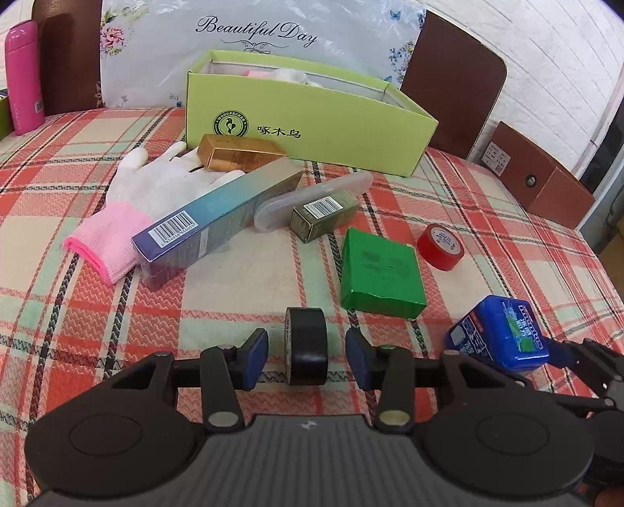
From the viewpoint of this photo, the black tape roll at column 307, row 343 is 135 mm away.
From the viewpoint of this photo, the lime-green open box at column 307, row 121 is 274 mm away.
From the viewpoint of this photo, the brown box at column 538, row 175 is 388 mm away.
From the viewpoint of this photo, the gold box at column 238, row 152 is 239 mm away.
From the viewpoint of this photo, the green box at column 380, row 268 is 205 mm away.
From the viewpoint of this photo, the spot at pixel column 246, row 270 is 199 mm away.
